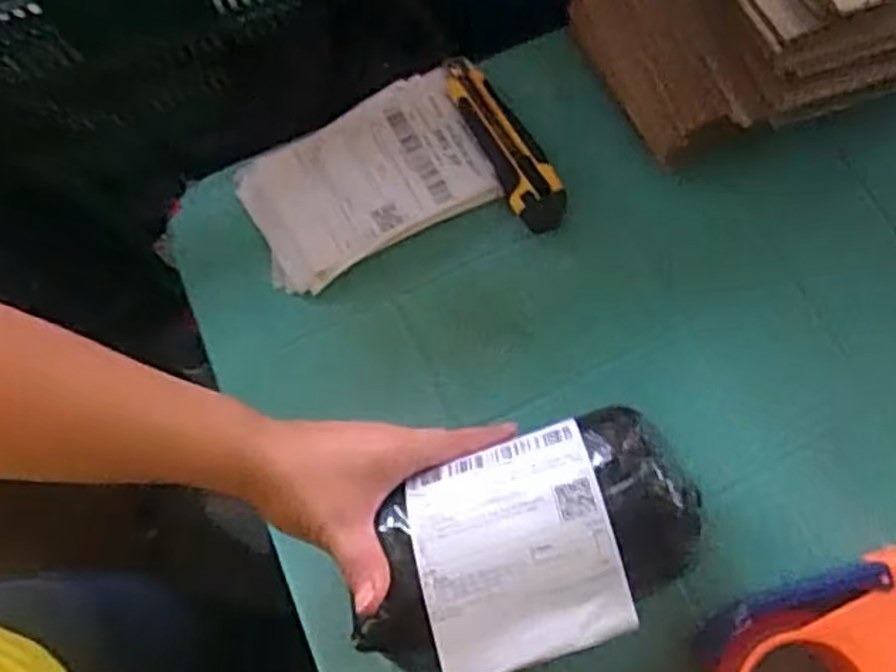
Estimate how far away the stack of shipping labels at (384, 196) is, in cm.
57.9
